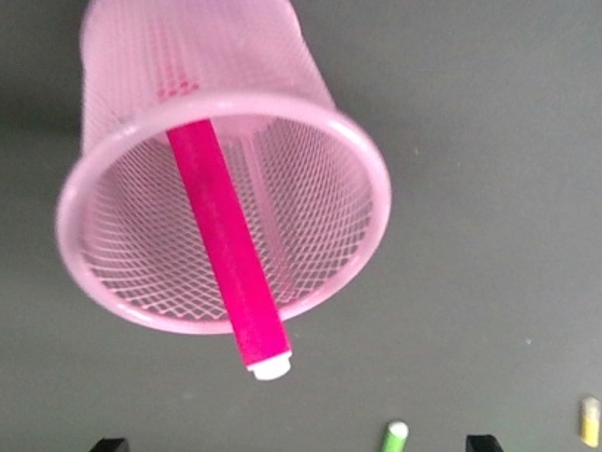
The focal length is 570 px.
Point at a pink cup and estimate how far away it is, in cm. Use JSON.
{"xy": [192, 37], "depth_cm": 14.4}
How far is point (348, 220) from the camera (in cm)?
17.9
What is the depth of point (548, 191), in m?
0.33
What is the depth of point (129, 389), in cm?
36.0
